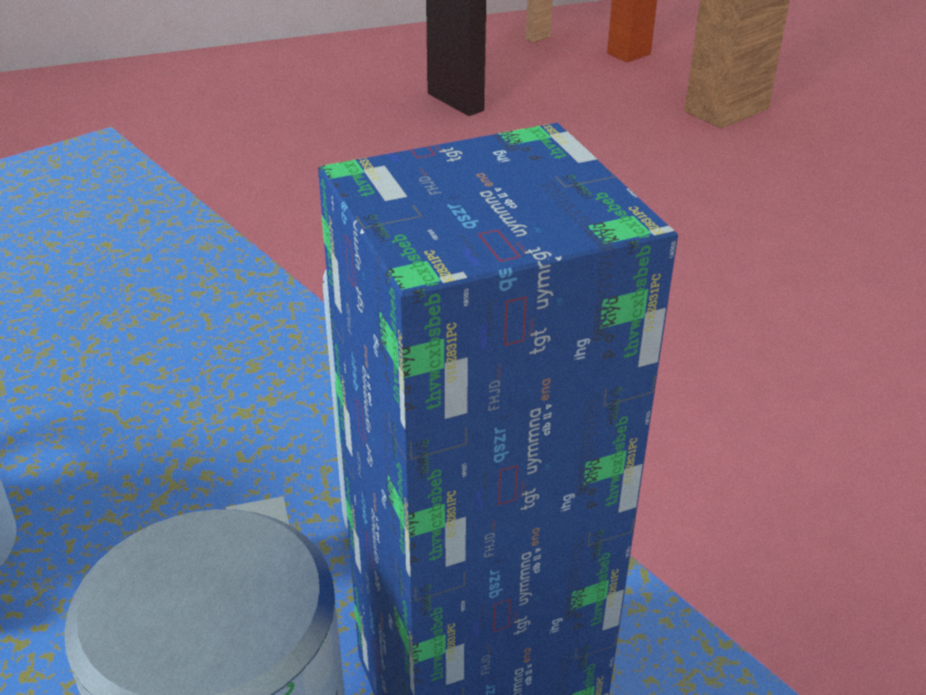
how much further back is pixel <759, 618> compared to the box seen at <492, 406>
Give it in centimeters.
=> 123.5 cm
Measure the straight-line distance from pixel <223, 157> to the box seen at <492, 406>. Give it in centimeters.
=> 242.0 cm
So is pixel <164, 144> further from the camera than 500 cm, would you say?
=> No
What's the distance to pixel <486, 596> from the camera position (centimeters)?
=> 31.6 cm
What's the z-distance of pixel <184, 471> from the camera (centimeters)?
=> 49.6 cm
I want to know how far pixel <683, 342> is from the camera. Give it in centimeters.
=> 200.9 cm
